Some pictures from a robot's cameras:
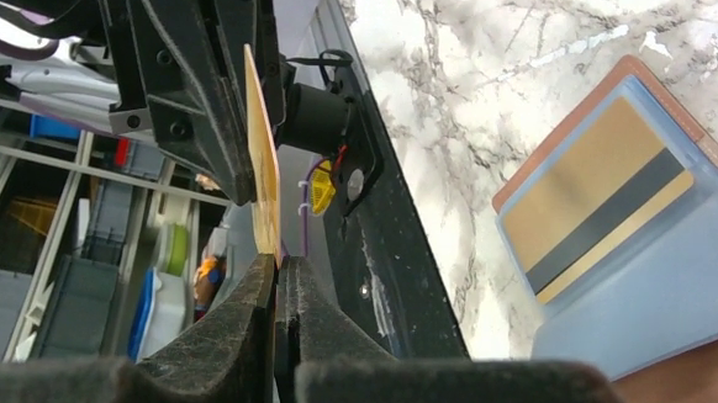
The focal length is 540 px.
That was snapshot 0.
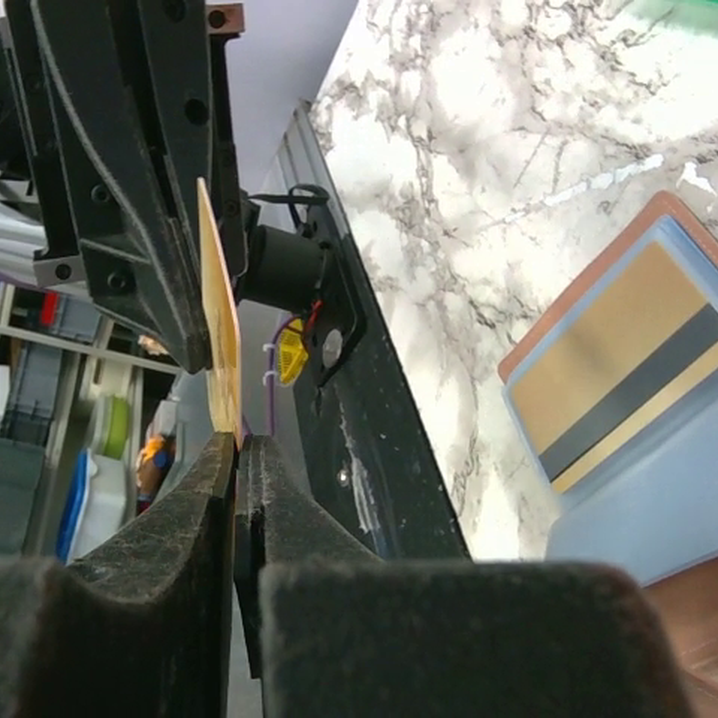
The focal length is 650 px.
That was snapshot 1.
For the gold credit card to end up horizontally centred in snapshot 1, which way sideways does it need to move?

Left

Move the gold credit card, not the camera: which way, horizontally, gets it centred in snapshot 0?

Left

